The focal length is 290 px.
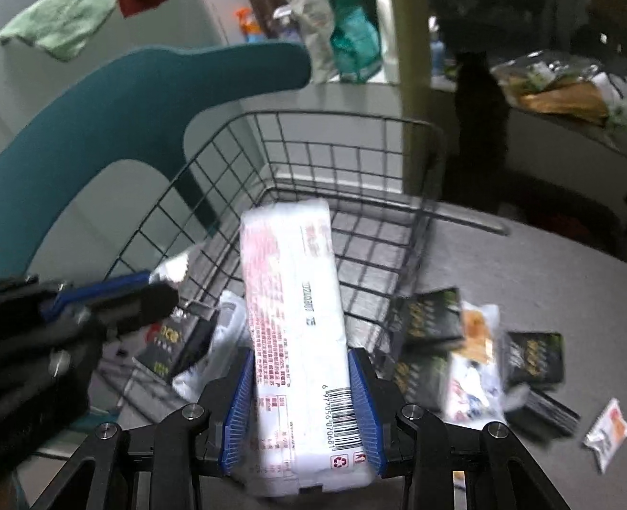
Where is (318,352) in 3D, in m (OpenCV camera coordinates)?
(0.002, 0.042, 0.123)

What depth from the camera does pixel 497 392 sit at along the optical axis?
19.2cm

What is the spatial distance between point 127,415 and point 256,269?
26.3 centimetres

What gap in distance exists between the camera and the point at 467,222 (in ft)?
1.01

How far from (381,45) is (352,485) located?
3.026 feet

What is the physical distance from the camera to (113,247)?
2.199ft

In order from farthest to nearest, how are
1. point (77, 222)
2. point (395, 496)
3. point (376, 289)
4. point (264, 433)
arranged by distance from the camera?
point (77, 222), point (376, 289), point (395, 496), point (264, 433)

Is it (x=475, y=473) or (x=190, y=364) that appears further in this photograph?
(x=190, y=364)

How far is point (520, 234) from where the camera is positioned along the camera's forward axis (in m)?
0.29

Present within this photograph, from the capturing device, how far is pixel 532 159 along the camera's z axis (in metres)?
0.68

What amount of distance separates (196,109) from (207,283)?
203mm

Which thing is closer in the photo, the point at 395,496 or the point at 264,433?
the point at 264,433

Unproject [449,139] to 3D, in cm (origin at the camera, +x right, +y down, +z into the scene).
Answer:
(38.4, -33.5, 73.0)

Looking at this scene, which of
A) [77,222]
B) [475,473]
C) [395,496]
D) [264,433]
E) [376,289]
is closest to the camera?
[475,473]

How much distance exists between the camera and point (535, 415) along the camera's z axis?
0.487 feet

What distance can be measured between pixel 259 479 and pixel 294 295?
85mm

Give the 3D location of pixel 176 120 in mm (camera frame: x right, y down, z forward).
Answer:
(-155, -160, 291)

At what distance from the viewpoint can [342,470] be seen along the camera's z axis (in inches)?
3.90

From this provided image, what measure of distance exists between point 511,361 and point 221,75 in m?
0.40

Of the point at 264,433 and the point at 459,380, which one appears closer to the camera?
the point at 264,433

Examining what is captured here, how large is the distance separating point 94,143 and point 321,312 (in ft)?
0.97

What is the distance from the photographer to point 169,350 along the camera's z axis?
21.3 centimetres

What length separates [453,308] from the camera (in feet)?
0.72
